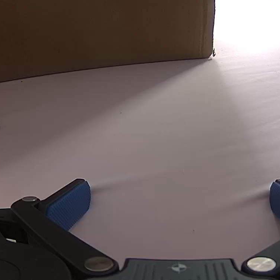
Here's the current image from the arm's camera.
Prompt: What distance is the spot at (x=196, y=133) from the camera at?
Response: Roughly 19.2 cm

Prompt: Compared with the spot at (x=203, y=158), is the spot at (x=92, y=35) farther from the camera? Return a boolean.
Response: True

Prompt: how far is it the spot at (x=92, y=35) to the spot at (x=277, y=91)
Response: Roughly 17.9 cm

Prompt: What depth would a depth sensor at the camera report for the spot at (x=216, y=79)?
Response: Roughly 24.3 cm

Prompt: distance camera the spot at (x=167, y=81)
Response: Roughly 24.6 cm

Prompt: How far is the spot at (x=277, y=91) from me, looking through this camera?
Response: Roughly 22.1 cm

